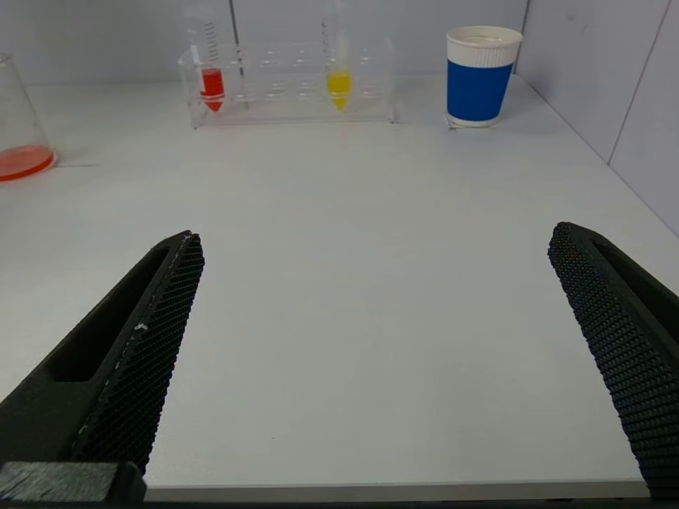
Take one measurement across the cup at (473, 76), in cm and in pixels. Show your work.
Actual size ≈ 6.3 cm
Edge pixels: (448, 76), (509, 76)
Size in pixels = 509 - 448 = 61 px
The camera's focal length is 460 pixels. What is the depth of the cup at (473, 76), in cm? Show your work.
Distance from the camera = focal length · actual size / size in pixels = 460 · 6.3 / 61 = 47.5 cm
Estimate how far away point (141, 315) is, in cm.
9.2
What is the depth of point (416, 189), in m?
0.416
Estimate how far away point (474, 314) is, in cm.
29.3
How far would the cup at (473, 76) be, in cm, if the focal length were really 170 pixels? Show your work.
Distance from the camera = focal length · actual size / size in pixels = 170 · 6.3 / 61 = 17.6 cm
